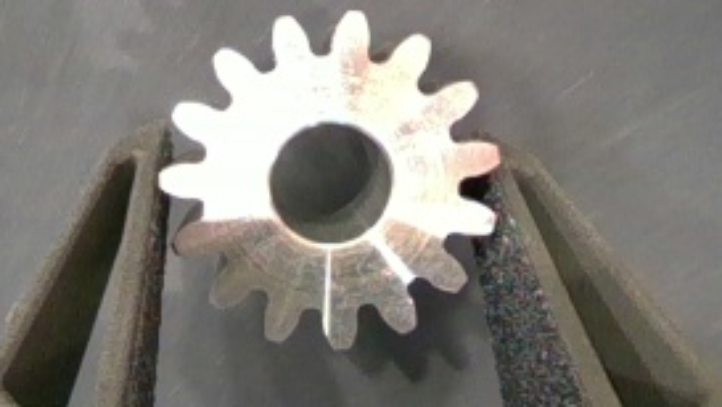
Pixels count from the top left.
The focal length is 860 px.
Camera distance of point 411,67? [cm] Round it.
11 centimeters
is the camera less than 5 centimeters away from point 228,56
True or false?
false
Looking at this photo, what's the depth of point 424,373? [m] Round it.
0.16 meters
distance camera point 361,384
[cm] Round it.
16 centimeters
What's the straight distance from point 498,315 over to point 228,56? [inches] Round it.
2 inches
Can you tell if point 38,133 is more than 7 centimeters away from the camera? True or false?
true
